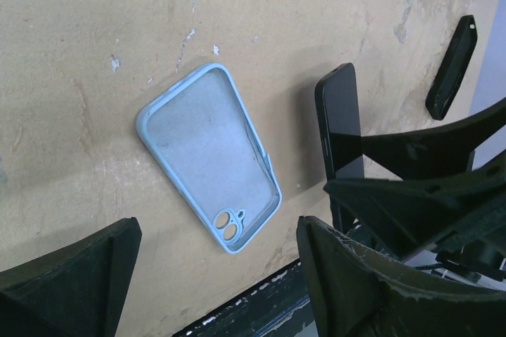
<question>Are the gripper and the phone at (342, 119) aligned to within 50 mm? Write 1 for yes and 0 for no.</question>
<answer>0</answer>
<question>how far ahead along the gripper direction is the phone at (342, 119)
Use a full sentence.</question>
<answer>The remaining forward travel before the fingers are even with the phone at (342, 119) is 116 mm.</answer>
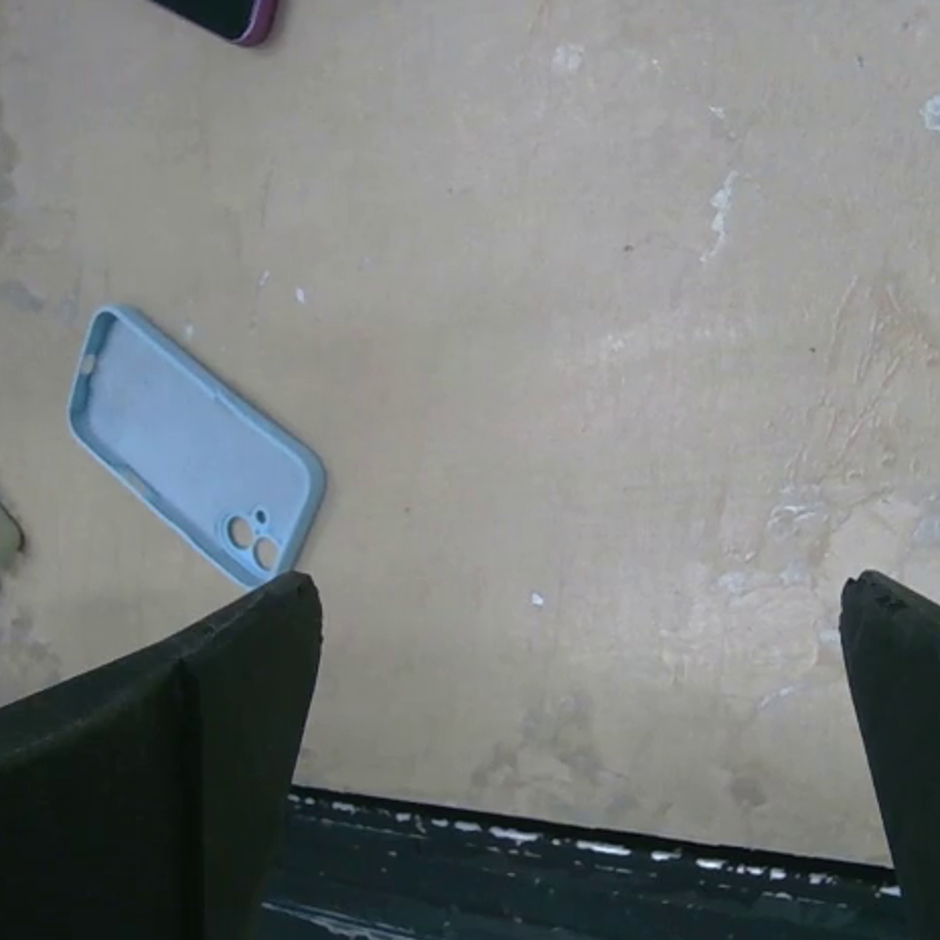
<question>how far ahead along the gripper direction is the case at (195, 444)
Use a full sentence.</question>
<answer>The remaining forward travel before the fingers are even with the case at (195, 444) is 200 mm.</answer>
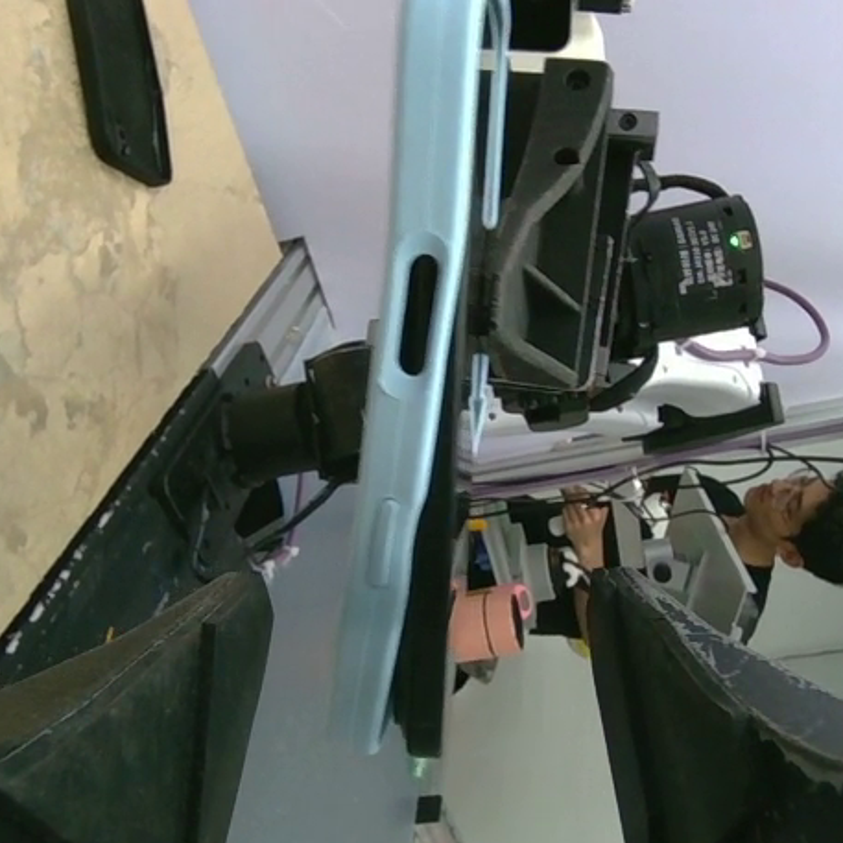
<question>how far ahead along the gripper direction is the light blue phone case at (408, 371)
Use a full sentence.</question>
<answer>The remaining forward travel before the fingers are even with the light blue phone case at (408, 371) is 10 mm.</answer>
